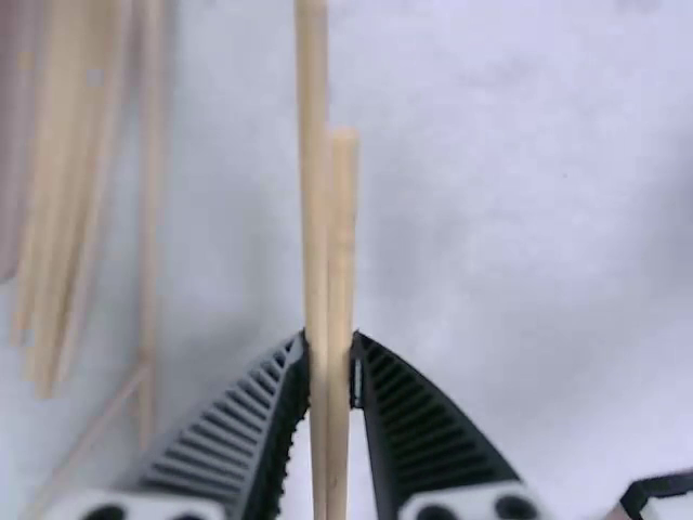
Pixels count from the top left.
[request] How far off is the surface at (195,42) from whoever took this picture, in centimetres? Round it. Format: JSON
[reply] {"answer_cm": 14}
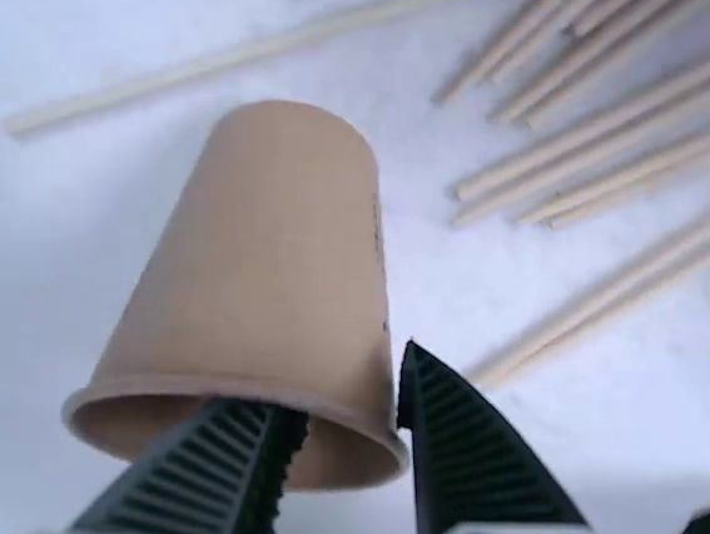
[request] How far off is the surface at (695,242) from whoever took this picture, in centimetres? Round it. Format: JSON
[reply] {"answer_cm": 20}
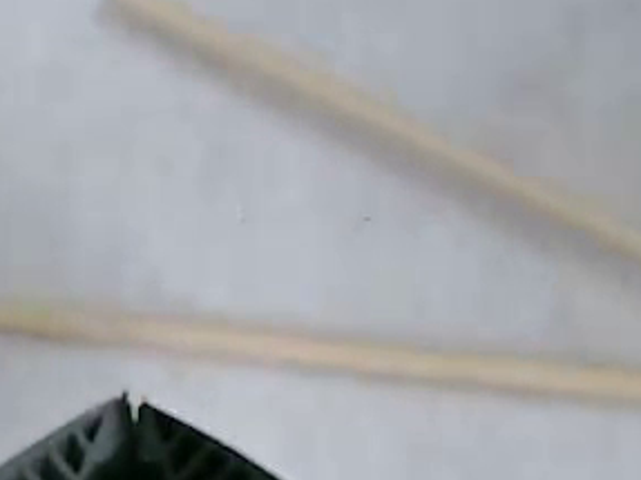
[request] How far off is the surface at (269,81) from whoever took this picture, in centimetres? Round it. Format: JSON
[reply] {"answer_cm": 17}
